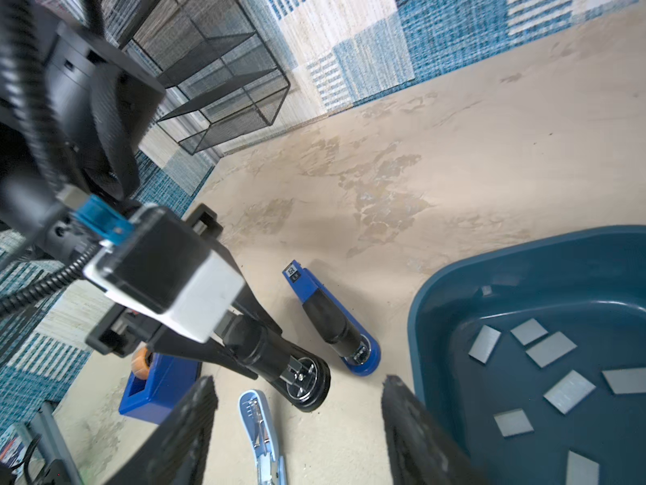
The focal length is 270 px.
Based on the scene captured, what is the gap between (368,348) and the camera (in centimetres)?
26.1

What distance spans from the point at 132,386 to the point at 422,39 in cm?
65.6

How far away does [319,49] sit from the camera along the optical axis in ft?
1.78

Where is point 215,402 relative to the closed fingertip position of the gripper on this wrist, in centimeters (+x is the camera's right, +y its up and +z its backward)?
(-2.9, -0.5, -0.1)

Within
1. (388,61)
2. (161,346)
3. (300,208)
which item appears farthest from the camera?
(388,61)

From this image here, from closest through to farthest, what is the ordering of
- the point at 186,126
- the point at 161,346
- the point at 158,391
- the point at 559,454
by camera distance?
the point at 161,346, the point at 559,454, the point at 158,391, the point at 186,126

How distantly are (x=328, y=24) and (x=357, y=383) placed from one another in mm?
557

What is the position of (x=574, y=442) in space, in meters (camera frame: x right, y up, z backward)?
(0.151, -0.113, -0.181)

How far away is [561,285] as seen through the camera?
0.21 meters

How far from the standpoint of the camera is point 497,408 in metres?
0.20

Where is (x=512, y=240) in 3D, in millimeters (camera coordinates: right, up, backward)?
(174, 2, -270)

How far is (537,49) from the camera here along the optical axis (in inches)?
15.58

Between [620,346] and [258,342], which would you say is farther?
[620,346]

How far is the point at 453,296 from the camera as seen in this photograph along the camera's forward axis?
0.22 metres

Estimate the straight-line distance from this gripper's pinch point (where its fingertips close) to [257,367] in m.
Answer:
0.09

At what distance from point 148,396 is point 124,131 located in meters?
0.28

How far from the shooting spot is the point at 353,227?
378mm

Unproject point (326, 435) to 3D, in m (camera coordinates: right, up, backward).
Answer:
(0.002, -0.164, -0.251)

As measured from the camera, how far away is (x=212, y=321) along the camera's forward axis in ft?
0.35

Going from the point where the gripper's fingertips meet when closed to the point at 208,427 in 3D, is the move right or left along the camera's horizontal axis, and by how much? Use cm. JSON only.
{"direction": "left", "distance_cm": 2.7}

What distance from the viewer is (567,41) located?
37.6 centimetres

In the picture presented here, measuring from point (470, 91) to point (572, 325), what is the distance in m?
0.34

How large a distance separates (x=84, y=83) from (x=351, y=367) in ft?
0.92

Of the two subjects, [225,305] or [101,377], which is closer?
[225,305]

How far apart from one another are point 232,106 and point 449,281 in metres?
0.71

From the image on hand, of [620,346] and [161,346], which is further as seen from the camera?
[620,346]

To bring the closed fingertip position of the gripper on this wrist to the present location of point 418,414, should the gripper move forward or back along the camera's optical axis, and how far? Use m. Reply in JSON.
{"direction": "back", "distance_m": 0.018}
